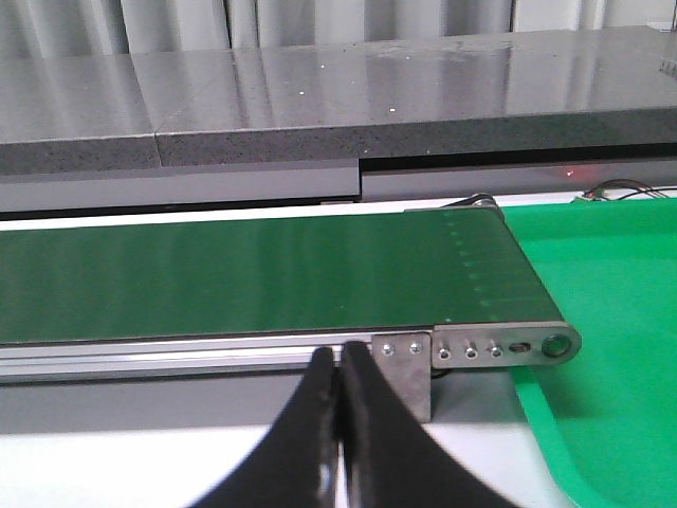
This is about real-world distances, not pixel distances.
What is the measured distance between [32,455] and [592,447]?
331 mm

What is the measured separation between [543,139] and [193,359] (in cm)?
44.1

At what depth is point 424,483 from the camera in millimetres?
65

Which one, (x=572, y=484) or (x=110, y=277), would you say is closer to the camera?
(x=572, y=484)

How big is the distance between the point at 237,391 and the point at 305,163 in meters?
0.307

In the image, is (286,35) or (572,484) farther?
(286,35)

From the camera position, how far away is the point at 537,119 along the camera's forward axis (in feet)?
1.818

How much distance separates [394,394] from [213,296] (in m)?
0.258

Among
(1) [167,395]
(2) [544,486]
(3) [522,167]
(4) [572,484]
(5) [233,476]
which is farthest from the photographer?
(3) [522,167]

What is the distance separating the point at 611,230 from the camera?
1.639 feet

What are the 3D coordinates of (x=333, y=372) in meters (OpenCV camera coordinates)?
(0.000, 0.025, 0.098)

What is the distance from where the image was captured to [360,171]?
608mm

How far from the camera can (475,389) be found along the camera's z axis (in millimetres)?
345

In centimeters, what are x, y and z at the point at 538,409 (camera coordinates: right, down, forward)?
(11.2, 9.2, 29.0)

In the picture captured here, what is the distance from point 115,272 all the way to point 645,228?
468 mm

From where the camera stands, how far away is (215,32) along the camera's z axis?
1.119 metres

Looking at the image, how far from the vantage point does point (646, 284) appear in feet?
1.414

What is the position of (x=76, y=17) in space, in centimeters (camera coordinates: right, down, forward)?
(-56.2, -48.7, 114.2)

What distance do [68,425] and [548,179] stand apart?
53.3 centimetres

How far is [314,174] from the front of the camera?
0.604 m

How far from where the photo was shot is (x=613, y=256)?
47.0 centimetres

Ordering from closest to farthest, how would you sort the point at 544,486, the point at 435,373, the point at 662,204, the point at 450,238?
the point at 544,486 < the point at 435,373 < the point at 450,238 < the point at 662,204

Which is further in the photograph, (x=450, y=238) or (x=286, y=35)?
(x=286, y=35)
